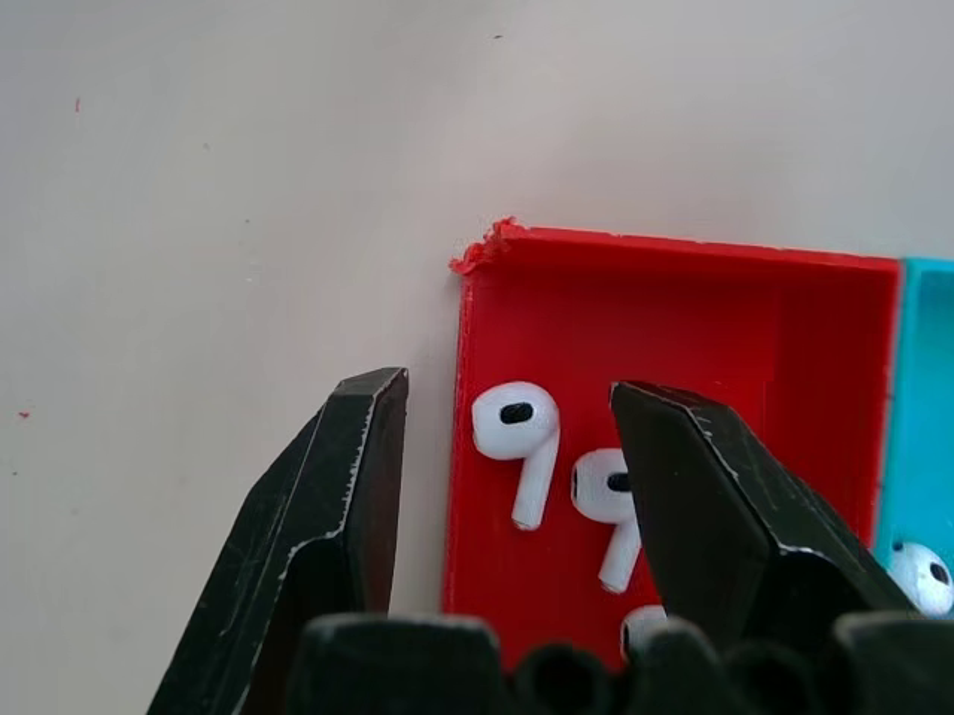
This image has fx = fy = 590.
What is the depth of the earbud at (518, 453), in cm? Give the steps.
Actual size: about 2.8 cm
Edges: (512, 383), (526, 528)
Apparent size = sqrt((526 - 512)^2 + (528 - 383)^2) = 146 px
Distance = focal length * actual size / apparent size = 590 * 2.8 / 146 = 11.3 cm
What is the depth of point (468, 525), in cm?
11.8
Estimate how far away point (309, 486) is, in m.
0.066
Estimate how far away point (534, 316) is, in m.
0.118
